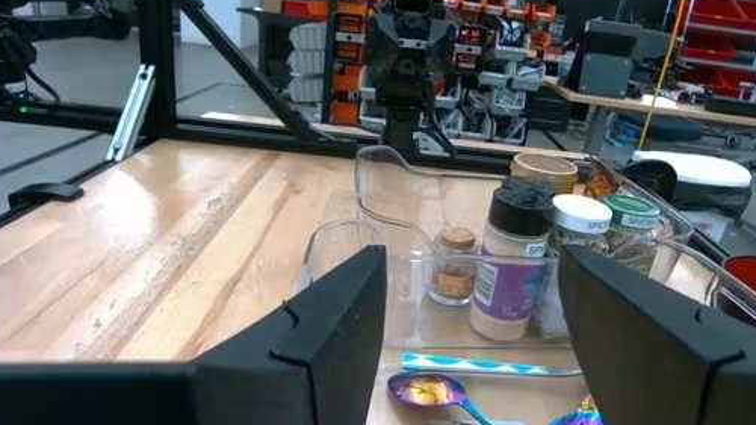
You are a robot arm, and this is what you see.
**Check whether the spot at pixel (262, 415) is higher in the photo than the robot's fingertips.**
No.

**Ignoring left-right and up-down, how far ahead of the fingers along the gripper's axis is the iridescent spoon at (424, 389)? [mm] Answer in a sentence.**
Looking down the gripper's axis, the fingertips are behind the iridescent spoon at (424, 389) by 139 mm.

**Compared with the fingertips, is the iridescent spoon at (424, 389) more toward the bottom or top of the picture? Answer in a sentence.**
The iridescent spoon at (424, 389) is nearer the bottom of the picture than the fingertips.

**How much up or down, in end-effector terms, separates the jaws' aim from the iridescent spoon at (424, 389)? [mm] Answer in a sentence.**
To line the gripper up with the iridescent spoon at (424, 389) in its own frame, it must move 169 mm down.

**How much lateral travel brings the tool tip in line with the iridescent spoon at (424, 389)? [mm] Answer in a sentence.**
Measured left/right from the fingertips, the iridescent spoon at (424, 389) sits 10 mm left.

